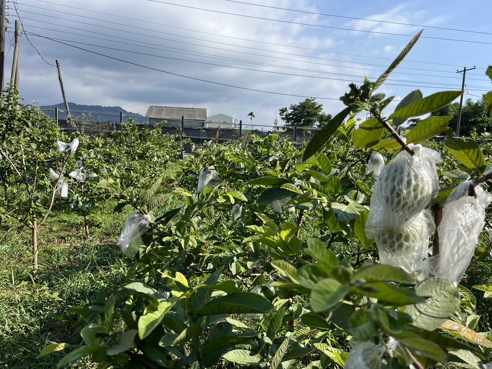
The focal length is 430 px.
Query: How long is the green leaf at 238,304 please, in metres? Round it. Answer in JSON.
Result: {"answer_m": 0.13}
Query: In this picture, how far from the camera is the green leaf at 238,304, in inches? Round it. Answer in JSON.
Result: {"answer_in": 29}
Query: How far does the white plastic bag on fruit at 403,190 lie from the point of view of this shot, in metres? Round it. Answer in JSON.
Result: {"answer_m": 0.75}
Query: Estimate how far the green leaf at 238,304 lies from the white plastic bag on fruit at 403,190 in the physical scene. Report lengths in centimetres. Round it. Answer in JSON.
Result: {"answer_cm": 35}
